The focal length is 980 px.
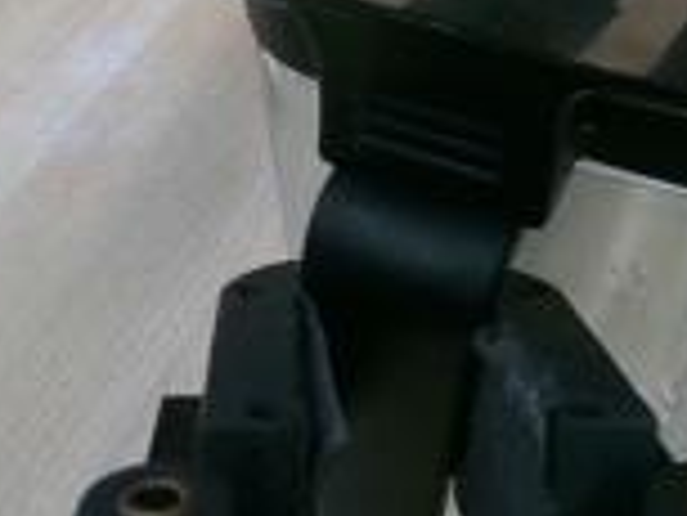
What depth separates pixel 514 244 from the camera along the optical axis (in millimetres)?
80

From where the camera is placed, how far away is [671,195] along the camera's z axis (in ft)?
0.290

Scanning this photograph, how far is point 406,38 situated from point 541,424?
1.19 inches

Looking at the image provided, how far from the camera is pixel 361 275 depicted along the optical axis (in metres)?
0.080

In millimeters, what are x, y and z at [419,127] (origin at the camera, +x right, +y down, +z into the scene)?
(6, -10, 77)

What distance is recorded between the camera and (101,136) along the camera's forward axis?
0.207m

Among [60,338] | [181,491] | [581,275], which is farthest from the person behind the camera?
[60,338]

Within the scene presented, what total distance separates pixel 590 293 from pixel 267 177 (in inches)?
4.14

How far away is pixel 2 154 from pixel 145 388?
70 mm

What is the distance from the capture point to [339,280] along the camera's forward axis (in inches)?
3.19

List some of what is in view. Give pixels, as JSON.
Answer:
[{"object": "clear tapered cup", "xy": [680, 293]}]

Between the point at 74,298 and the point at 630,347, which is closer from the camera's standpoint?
the point at 630,347

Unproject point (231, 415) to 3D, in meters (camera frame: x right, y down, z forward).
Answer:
(-0.009, 0.012, 0.073)

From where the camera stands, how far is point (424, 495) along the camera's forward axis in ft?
0.308

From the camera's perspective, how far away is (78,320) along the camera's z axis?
0.176 metres

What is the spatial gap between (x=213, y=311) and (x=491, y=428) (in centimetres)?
10.1

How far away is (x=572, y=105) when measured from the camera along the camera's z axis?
0.236ft

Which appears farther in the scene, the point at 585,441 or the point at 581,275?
the point at 581,275
